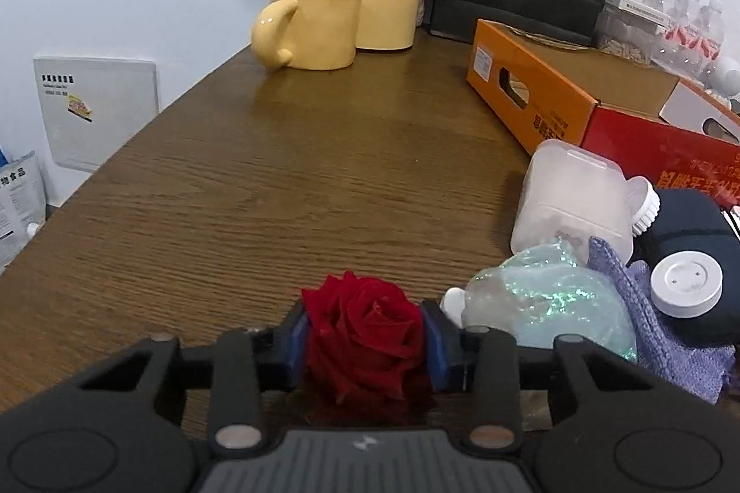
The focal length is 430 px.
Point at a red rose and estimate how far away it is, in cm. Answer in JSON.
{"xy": [367, 330], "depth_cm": 12.7}
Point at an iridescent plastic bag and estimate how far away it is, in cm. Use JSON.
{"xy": [541, 293], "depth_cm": 12.7}
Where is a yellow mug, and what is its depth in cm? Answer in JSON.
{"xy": [306, 29], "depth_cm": 38.2}
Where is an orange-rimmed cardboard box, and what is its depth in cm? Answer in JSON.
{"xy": [715, 158], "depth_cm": 26.6}
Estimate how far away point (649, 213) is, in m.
0.23
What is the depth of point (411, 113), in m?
0.35
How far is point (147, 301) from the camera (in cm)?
16.6
